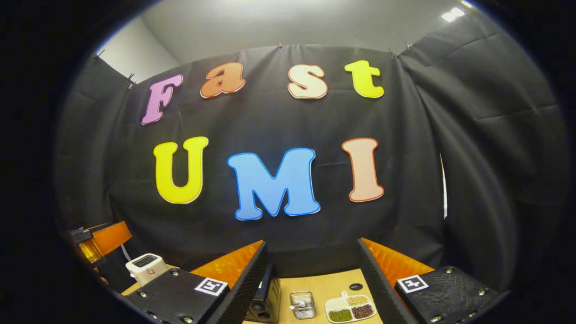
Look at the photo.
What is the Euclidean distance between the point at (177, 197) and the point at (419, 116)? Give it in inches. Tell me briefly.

roughly 49.9 in

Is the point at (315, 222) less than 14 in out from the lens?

No.

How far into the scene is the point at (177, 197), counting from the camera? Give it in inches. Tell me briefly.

Approximately 25.2 in.

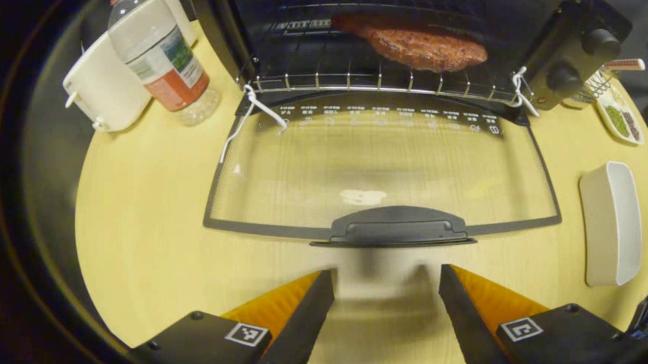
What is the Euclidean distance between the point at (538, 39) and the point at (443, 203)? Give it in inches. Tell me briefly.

roughly 7.4 in

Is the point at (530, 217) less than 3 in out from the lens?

No.

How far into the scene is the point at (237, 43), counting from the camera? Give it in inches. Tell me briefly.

Approximately 6.2 in.

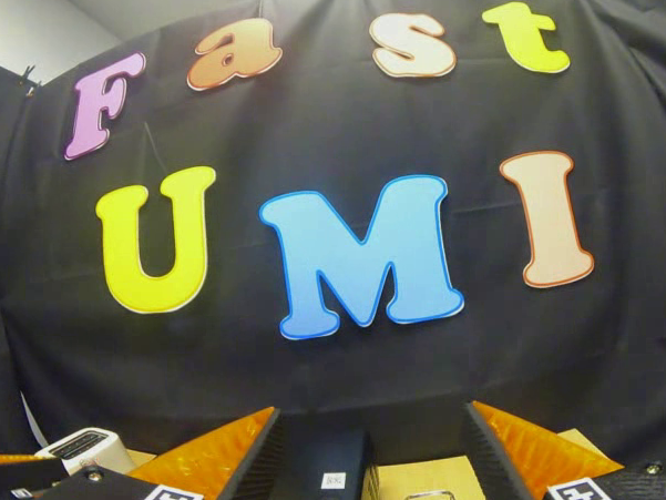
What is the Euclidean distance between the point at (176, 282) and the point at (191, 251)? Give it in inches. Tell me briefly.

roughly 3.0 in

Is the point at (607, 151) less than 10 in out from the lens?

No.

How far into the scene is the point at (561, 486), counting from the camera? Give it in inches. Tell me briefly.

Approximately 2.3 in.

